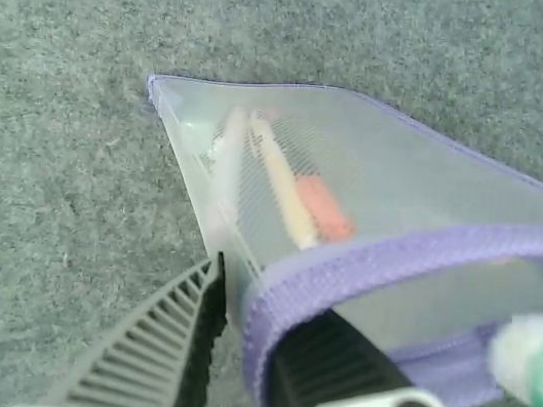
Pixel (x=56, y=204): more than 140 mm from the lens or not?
yes
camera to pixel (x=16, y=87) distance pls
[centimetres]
Somewhere near 25 cm.
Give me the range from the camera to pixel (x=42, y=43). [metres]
Roughly 0.25 m.
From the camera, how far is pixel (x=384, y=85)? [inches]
Roughly 12 in.
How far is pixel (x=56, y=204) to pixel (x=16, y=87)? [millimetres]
About 67 mm.
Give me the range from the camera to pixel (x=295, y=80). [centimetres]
Close to 30 cm.
